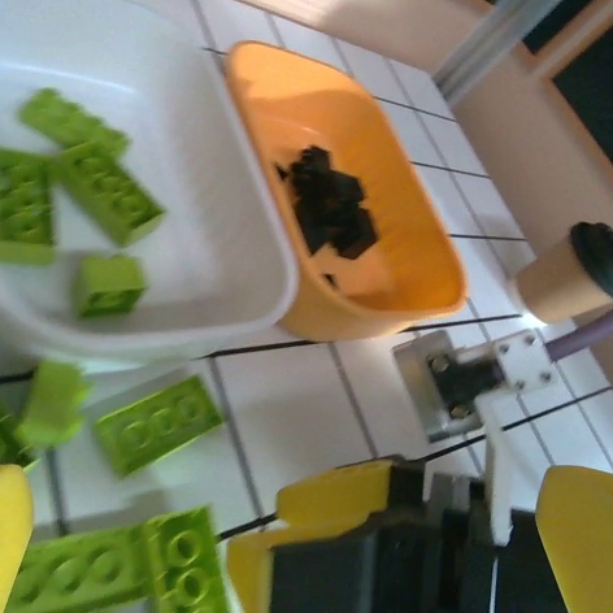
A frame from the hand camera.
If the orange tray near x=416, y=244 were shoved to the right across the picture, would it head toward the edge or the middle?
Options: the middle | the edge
the edge
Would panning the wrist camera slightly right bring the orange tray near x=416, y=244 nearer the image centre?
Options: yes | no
yes
